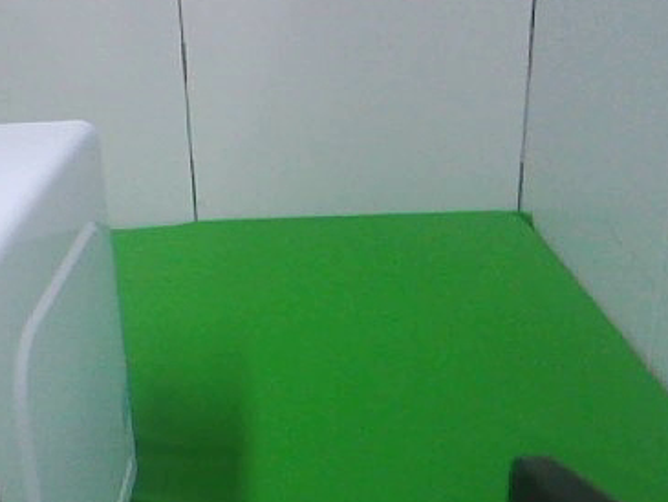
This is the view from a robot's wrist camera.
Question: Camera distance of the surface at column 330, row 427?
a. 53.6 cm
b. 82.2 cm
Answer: a.

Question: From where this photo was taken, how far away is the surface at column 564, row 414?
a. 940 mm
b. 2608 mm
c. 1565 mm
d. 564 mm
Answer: d.

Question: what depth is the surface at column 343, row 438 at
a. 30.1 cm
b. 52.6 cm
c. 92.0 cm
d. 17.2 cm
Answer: b.

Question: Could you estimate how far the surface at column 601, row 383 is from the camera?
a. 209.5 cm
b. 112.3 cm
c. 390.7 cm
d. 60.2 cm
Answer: d.

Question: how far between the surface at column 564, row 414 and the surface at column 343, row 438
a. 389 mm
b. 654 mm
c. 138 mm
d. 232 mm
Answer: c.

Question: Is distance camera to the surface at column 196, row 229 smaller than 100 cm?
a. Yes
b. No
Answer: a.

